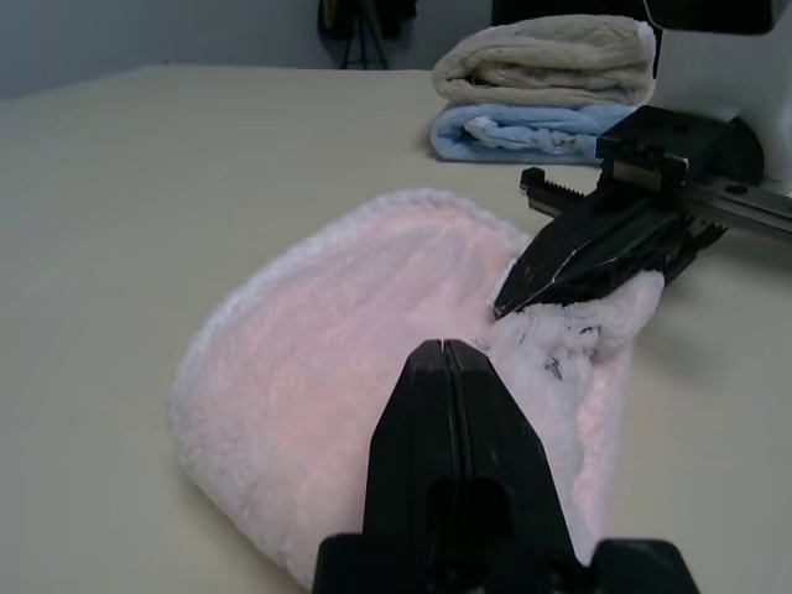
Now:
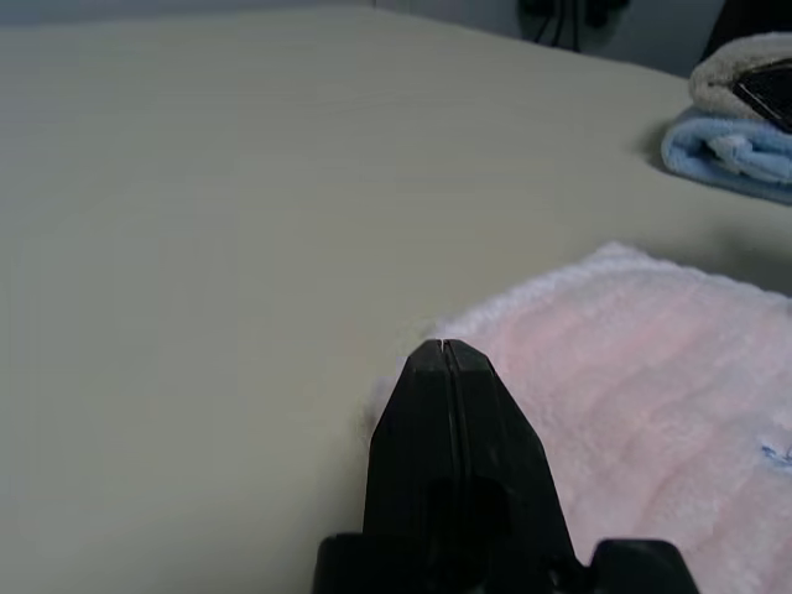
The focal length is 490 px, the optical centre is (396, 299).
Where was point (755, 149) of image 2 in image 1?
[500, 125]
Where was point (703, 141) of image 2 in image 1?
[461, 128]
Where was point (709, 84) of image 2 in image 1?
[448, 80]
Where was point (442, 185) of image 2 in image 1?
[237, 226]
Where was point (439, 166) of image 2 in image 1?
[234, 208]
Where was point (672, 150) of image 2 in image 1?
[440, 140]
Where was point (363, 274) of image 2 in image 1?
[158, 335]
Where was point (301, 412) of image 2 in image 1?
[94, 490]
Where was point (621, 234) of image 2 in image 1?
hidden
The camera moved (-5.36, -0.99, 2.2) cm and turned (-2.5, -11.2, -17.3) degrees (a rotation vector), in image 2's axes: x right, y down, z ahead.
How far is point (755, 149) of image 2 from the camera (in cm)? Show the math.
In image 1: (500, 125)
Lens distortion: small
With the camera's turn undone = (500, 125) rotated by (2.5, 11.2, 17.3) degrees = (664, 144)
Disparity in x = 664 - 755 = -91 px
Pixels from centre = 664 - 396 = 268 px
Depth = (focal length × move right - pixels from centre × move ahead) / disparity = (490 × (-5.36) - 268 × 2.2) / (-91) = (-2626.4 - 589.6) / (-91) = -3216 / (-91) = 35.3 cm
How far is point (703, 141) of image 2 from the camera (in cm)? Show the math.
In image 1: (461, 128)
Lens distortion: small
With the camera's turn undone = (461, 128) rotated by (2.5, 11.2, 17.3) degrees = (619, 138)
Disparity in x = 619 - 703 = -84 px
Pixels from centre = 619 - 396 = 223 px
Depth = (focal length × move right - pixels from centre × move ahead) / disparity = (490 × (-5.36) - 223 × 2.2) / (-84) = (-2626.4 - 490.6) / (-84) = -3117 / (-84) = 37.1 cm
